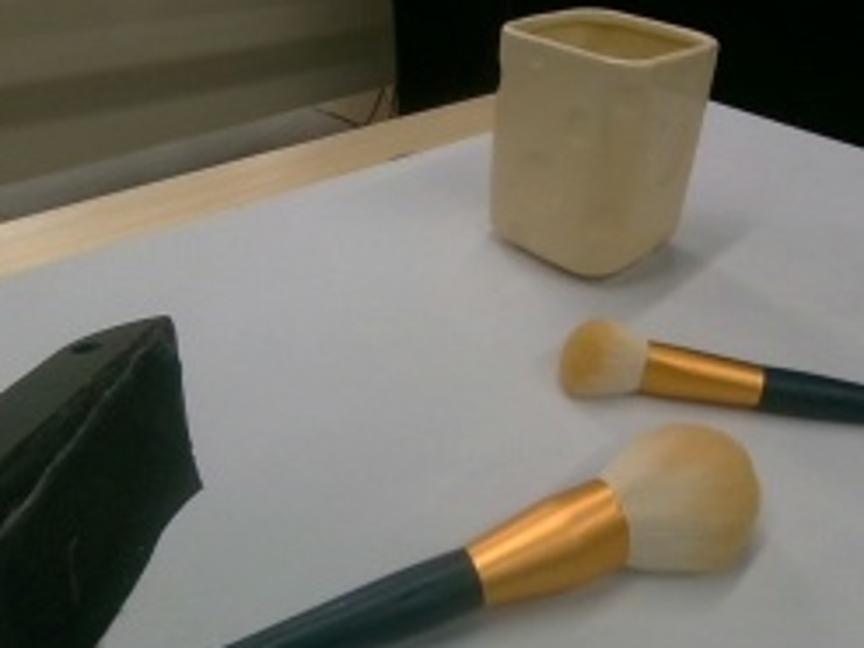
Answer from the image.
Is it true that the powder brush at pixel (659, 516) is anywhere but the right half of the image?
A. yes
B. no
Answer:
B.
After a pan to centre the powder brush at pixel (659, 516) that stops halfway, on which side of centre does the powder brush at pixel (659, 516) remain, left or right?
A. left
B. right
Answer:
B.
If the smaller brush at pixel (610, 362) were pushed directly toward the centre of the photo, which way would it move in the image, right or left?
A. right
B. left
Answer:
B.
